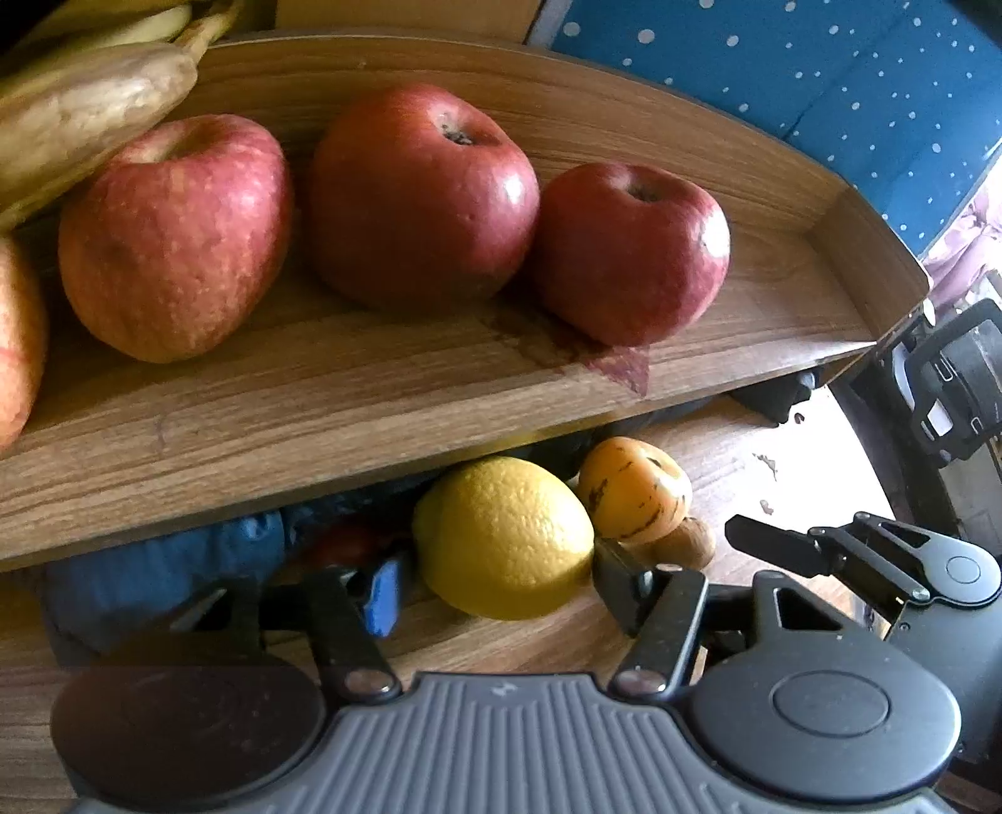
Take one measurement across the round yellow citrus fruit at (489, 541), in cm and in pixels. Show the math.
Real size ≈ 5.4 cm
Edge pixels: (418, 555), (590, 522)
Size in pixels = sqrt((590 - 418)^2 + (555 - 522)^2) = 175 px
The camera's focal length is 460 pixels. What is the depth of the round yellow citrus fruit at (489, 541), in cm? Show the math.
Distance from the camera = focal length * real size / size in pixels = 460 * 5.4 / 175 = 14.2 cm
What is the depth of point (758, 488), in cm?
24.2
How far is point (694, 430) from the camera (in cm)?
24.6
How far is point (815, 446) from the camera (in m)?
0.28
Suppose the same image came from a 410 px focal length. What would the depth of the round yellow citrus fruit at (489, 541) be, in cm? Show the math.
Distance from the camera = focal length * real size / size in pixels = 410 * 5.4 / 175 = 12.7 cm
